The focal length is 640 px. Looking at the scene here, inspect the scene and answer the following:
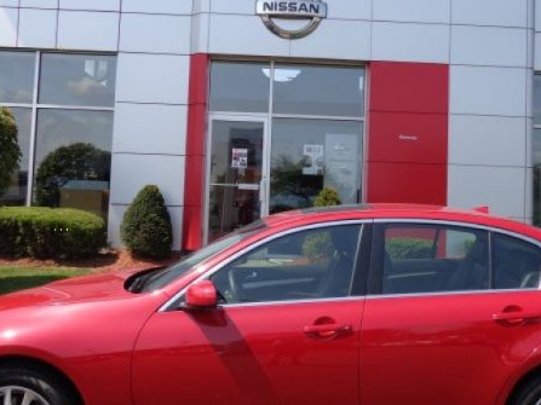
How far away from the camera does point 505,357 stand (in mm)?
3386

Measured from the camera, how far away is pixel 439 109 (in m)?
11.6

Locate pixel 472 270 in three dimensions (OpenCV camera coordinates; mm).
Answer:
(1159, 387, 3638)

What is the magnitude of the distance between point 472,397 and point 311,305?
0.98 metres

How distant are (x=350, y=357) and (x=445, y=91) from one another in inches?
359

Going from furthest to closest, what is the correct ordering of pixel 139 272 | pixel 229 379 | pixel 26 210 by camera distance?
1. pixel 26 210
2. pixel 139 272
3. pixel 229 379

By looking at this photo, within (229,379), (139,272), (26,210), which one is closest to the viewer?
(229,379)

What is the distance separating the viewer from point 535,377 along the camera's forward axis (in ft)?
11.3

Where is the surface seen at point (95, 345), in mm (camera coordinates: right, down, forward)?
(-907, 737, 3398)

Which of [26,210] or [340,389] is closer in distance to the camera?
[340,389]

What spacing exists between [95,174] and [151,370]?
910 cm

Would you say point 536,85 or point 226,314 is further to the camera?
point 536,85

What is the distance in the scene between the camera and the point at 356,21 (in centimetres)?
1148

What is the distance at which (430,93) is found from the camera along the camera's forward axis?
11531 mm

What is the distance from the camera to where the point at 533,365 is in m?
3.38

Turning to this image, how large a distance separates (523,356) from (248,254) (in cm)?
158

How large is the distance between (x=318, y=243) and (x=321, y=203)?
279 inches

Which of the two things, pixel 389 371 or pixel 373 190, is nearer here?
pixel 389 371

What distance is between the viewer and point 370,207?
13.1ft

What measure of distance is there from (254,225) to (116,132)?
323 inches

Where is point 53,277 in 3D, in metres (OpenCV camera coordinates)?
(-2.99, 1.03, 9.03)

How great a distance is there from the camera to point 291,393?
11.1 ft

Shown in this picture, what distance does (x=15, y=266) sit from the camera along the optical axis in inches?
393
